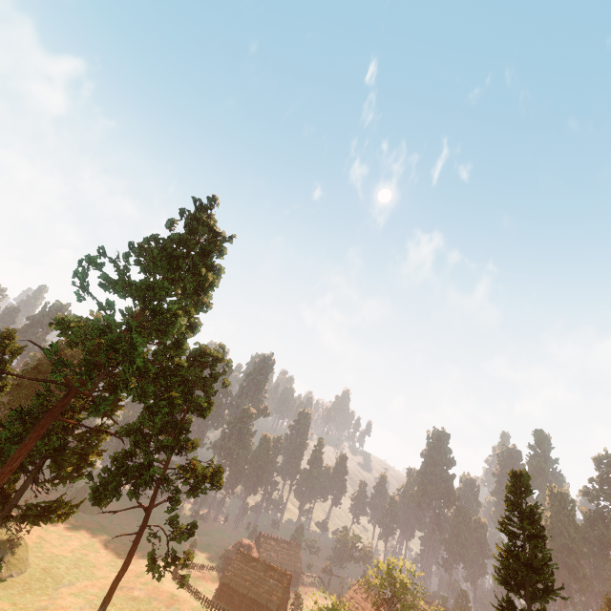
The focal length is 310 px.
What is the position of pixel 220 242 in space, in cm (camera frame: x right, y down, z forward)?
(-1014, -753, 3625)

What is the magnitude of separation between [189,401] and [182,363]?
359 cm

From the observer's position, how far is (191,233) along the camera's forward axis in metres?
32.4

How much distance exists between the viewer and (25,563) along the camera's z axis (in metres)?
43.5

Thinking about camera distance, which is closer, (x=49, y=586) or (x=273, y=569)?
(x=49, y=586)

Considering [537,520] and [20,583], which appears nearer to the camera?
[537,520]

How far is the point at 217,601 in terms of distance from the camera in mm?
58406

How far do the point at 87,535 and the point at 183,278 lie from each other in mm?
66201

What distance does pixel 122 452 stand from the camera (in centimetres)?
2600

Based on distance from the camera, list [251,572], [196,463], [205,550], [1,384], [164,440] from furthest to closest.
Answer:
[205,550] → [251,572] → [1,384] → [196,463] → [164,440]

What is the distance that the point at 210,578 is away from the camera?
214 feet

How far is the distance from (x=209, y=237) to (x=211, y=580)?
240 ft

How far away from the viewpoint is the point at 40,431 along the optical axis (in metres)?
23.8

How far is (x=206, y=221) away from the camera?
34.0m

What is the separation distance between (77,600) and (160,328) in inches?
1690

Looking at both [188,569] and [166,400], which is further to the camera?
[188,569]

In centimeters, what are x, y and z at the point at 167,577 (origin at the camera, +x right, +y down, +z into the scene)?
(-2485, 4893, 5503)

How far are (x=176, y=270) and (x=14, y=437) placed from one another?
18.5 m

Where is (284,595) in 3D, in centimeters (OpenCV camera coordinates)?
(-415, 5854, 6172)

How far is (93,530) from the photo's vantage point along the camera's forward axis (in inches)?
2532

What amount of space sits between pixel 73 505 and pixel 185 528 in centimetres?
1320

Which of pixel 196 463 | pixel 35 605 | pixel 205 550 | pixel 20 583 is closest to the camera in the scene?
pixel 196 463

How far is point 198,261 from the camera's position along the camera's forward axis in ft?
104
